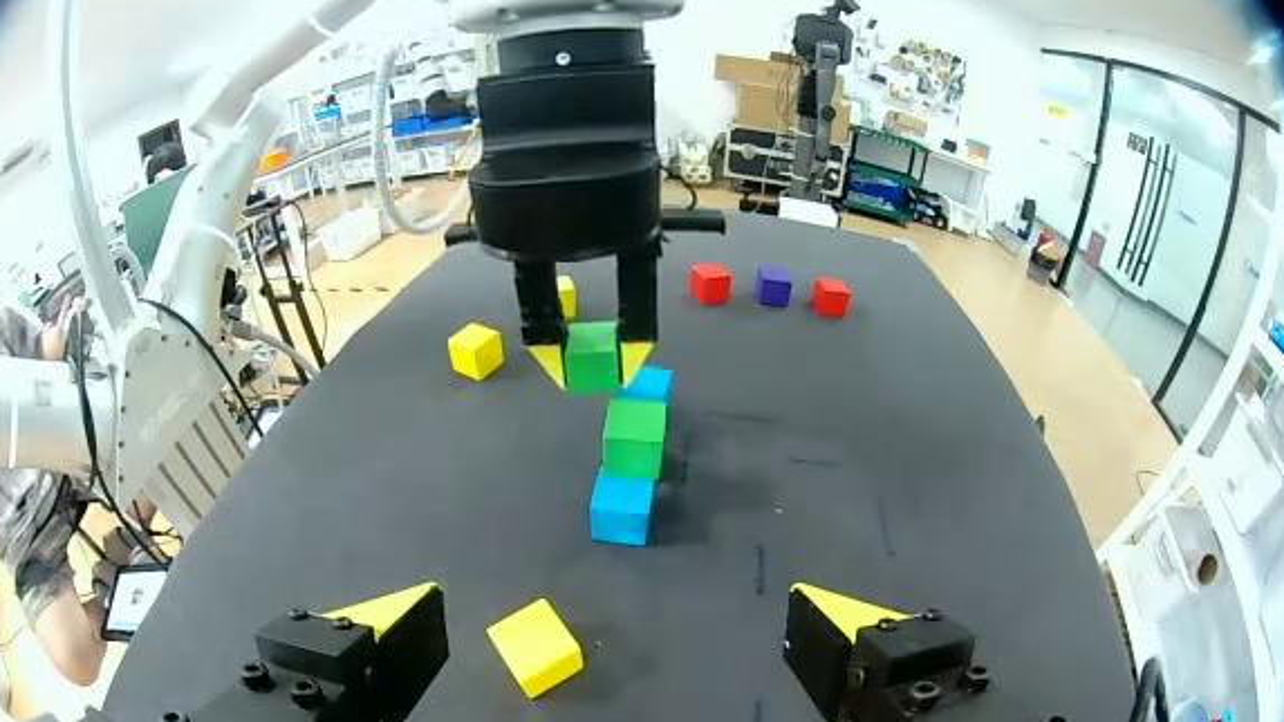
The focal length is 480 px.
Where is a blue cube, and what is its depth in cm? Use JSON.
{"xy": [621, 507], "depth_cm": 23.6}
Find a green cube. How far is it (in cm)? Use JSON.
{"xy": [635, 424], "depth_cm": 23.8}
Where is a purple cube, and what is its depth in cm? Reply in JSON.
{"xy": [776, 283], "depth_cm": 44.2}
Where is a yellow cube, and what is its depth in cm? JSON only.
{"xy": [541, 653], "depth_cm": 17.8}
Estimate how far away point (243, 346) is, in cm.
49.2
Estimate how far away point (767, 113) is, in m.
3.04
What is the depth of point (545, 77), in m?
0.14
